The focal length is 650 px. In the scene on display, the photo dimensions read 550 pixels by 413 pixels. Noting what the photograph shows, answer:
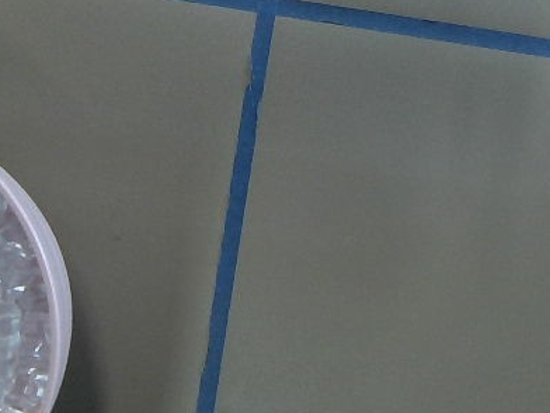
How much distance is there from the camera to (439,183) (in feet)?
1.172

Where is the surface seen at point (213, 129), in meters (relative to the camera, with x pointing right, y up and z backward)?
(-0.034, 0.042, -0.360)

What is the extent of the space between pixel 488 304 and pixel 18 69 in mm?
291

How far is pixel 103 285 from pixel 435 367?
191 millimetres

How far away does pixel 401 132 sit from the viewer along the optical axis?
357mm

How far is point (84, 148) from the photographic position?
0.362 m

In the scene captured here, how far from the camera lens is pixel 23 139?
0.363m

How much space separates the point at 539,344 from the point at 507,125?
124 millimetres

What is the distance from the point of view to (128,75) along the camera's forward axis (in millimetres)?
360

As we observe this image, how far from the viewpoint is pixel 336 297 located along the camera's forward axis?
0.361 m

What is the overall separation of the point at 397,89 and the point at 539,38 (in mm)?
83

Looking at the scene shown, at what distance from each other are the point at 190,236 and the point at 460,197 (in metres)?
0.152

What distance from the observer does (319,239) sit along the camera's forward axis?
0.360 m

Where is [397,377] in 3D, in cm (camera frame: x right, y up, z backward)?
(6.9, -9.6, -36.2)

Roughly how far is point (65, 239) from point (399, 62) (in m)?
0.209

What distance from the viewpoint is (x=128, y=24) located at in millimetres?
359

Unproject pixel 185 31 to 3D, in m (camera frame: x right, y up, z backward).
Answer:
(-0.049, 0.096, -0.358)

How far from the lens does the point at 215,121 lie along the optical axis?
360mm
